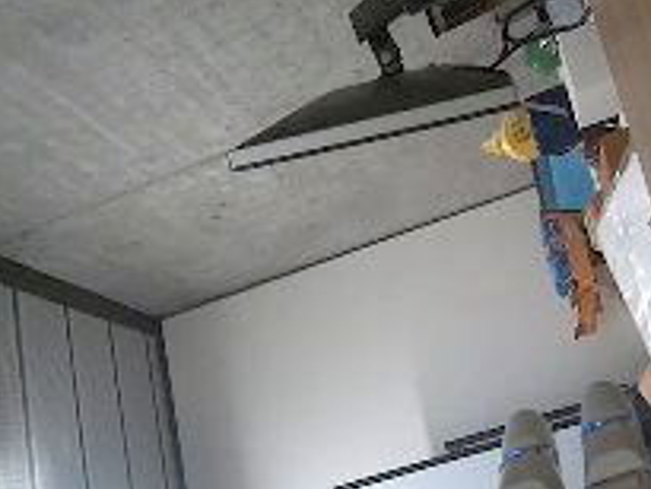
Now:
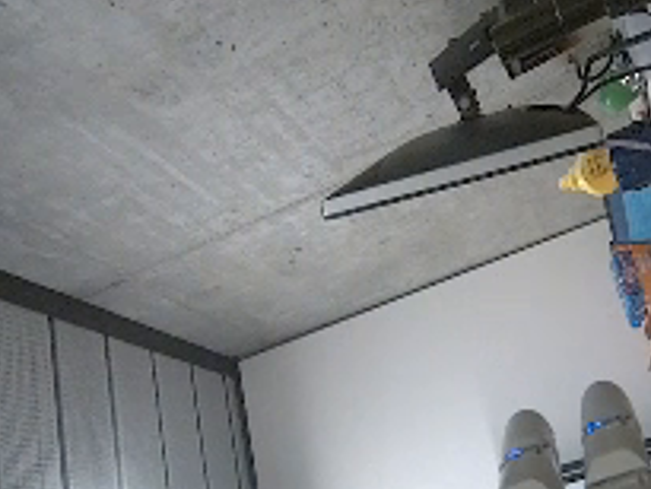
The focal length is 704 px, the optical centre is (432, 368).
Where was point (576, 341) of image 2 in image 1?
[505, 308]
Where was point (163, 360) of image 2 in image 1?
[78, 317]
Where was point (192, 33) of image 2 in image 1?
out of view
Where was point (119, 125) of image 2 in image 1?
[20, 63]
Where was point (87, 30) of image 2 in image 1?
out of view
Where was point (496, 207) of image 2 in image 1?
[426, 169]
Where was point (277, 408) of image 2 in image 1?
[202, 370]
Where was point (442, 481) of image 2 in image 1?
[370, 446]
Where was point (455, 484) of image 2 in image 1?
[382, 449]
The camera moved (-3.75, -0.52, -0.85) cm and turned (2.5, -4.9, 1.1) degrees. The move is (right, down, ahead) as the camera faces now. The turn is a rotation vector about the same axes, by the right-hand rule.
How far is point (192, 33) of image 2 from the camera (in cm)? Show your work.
In image 1: out of view, so can't triangulate
Depth ≈ 128.3 cm
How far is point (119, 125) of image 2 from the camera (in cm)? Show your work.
In image 1: (20, 63)
Lens distortion: small, but non-square pixels can throw off triangulation
Depth ≈ 145.0 cm
